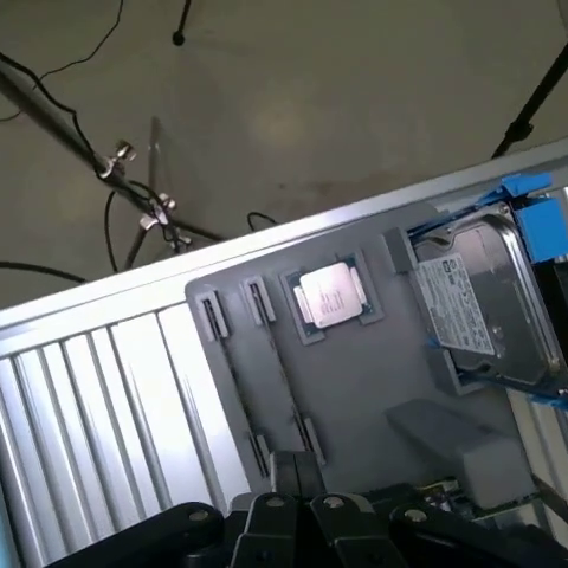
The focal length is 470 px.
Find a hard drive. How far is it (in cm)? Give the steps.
Location: (475, 302)
Edge pixels: (453, 220), (512, 387)
Span in the image = sqrt((512 - 453)^2 + (387 - 220)^2) = 177 px
True span ≈ 10.2 cm
Distance = focal length * true span / span in the image = 470 * 10.2 / 177 = 27.1 cm
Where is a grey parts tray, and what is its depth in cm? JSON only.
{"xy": [374, 368], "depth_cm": 35.9}
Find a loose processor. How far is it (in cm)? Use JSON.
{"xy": [327, 295], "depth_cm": 34.8}
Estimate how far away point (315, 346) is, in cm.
35.9
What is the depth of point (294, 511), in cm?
10.2
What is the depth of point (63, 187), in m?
1.227
